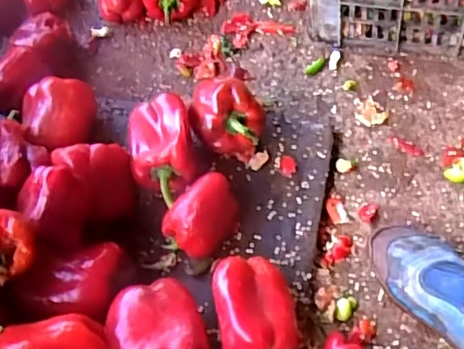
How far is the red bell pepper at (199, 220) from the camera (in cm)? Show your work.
Endpoints: (226, 177), (170, 241)
Real size ≈ 10.1 cm
Size in the image = √((226 - 170)² + (241 - 177)²) = 85 px
Focal length ≈ 600 px
Depth = focal length · real size / size in the image = 600 · 10.1 / 85 = 71.3 cm
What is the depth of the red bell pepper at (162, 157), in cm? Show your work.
Endpoints: (152, 98), (171, 206)
Real size ≈ 13.5 cm
Size in the image = √((171 - 152)² + (206 - 98)²) = 110 px
Depth = focal length · real size / size in the image = 600 · 13.5 / 110 = 73.6 cm
